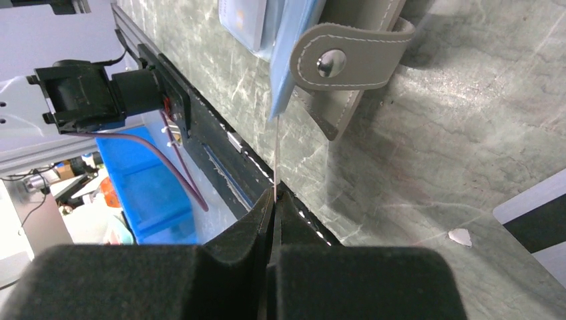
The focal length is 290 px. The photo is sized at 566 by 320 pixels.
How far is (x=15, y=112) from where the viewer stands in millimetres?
317

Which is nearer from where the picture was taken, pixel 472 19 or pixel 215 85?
pixel 472 19

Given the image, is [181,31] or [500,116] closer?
[500,116]

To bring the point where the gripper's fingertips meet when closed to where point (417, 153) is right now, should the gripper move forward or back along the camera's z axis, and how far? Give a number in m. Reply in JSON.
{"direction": "back", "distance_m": 0.018}

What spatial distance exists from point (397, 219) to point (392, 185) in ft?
0.064

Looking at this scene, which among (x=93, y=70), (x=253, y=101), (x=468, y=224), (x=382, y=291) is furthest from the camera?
(x=93, y=70)

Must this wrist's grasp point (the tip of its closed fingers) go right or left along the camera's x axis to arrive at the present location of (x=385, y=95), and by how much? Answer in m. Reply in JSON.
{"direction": "right", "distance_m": 0.051}

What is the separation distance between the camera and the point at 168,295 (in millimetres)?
30

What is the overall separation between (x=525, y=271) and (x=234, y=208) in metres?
0.291

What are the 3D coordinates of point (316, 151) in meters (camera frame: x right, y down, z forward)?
(0.019, -0.005, 0.192)

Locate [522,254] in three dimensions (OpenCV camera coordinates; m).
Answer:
(0.088, 0.036, 0.108)

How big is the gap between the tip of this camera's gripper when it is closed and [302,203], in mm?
84

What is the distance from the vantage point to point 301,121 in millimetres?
195

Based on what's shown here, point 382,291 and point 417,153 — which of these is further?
point 417,153

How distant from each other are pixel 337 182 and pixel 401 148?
0.184 ft

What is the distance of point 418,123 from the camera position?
0.412 ft

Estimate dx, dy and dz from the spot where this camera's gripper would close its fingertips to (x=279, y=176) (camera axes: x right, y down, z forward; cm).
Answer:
(-0.1, -0.4, 9.3)

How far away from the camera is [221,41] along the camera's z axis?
0.825 feet

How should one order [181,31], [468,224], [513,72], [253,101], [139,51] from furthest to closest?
[139,51] → [181,31] → [253,101] → [468,224] → [513,72]

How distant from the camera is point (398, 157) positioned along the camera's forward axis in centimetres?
14.0

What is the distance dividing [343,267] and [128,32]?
0.655 meters

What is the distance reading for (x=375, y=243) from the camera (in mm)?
174

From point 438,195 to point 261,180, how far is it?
173 mm

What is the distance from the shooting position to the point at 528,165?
97mm

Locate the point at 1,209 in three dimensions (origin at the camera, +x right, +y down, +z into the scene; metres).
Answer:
(-0.784, 0.138, 0.784)

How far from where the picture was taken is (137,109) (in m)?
0.411
